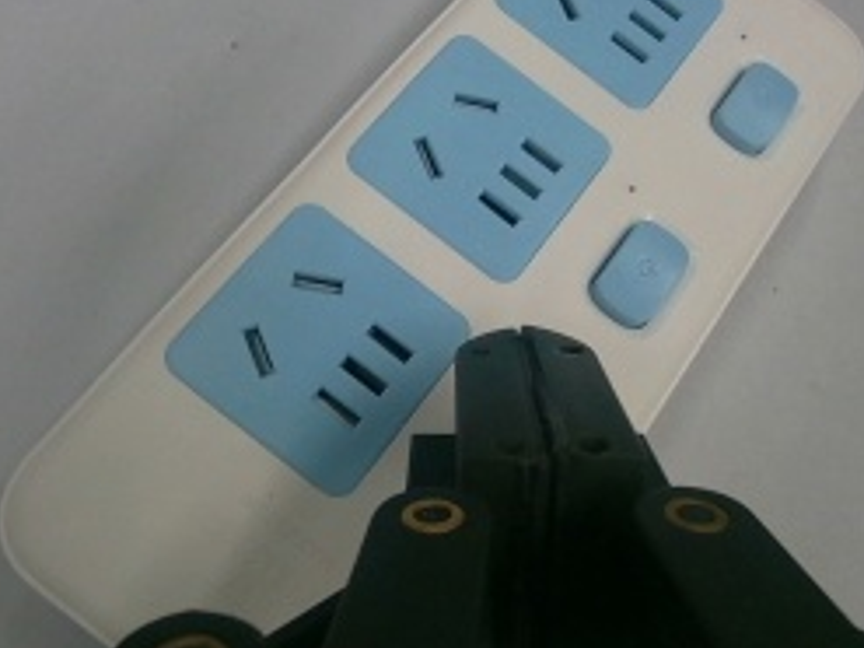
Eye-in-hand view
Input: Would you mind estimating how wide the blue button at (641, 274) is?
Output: 1.2 cm
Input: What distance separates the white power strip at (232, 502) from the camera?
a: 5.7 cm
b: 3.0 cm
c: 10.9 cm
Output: c
